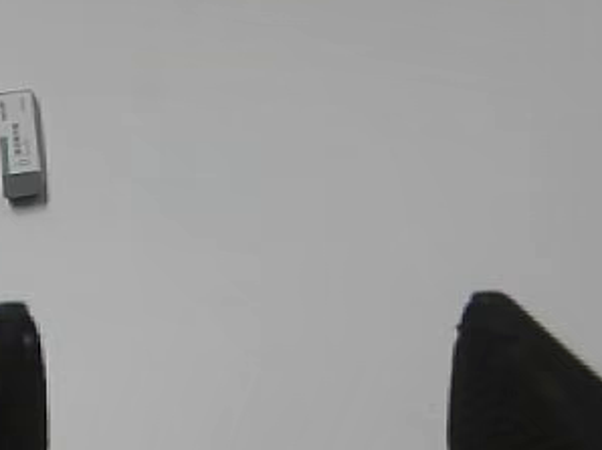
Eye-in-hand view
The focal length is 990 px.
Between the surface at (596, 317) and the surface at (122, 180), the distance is 19.7 centimetres.
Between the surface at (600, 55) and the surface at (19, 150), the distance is 26.8 centimetres.
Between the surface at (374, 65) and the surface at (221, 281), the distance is 13.5 centimetres.
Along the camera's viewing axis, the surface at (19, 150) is 40.4 centimetres out.
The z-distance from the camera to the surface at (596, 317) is 38.7 centimetres.
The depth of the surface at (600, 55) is 46.7 centimetres.
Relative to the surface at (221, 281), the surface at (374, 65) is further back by 7.0 centimetres.
